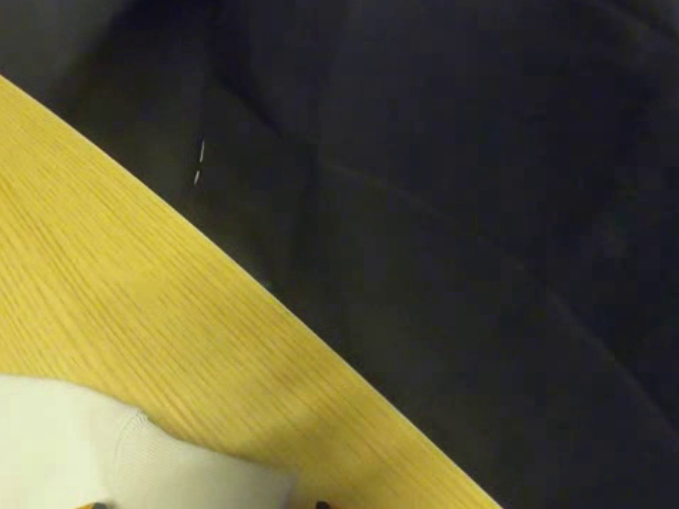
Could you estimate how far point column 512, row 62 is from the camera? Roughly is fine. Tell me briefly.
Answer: About 42cm from the camera.
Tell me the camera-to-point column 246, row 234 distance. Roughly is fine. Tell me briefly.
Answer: It's roughly 82cm from the lens.
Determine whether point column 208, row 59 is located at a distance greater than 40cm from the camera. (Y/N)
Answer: Y
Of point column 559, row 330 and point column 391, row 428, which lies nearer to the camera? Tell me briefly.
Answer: Point column 391, row 428 sits closer.
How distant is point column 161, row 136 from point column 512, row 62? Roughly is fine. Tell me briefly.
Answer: roughly 61cm
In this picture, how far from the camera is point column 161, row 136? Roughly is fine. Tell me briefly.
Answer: The depth is 76cm.
